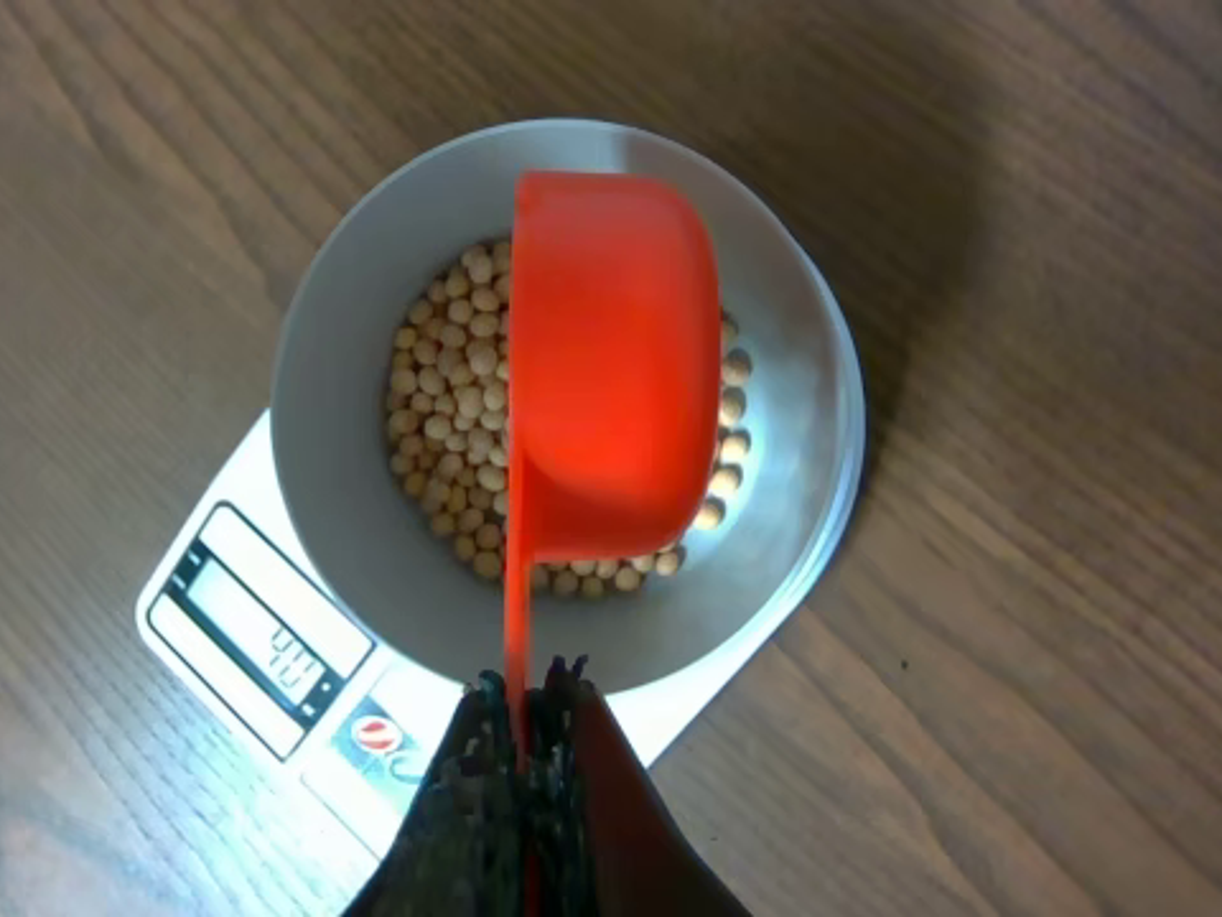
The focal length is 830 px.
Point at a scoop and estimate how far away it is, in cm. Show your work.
Pixel: (612, 276)
Endpoints: (510, 459), (708, 463)
Size in the image = √((708 − 510)² + (463 − 459)²) = 198 px
True size ≈ 2.7 cm
Distance from the camera = focal length × true size / size in the image = 830 × 2.7 / 198 = 11.3 cm
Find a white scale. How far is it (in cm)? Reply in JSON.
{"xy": [319, 696], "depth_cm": 25.2}
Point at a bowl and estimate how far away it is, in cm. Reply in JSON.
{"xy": [439, 207], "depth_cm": 18.6}
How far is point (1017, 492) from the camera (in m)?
0.222
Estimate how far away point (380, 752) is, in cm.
24.8
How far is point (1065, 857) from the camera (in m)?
0.220
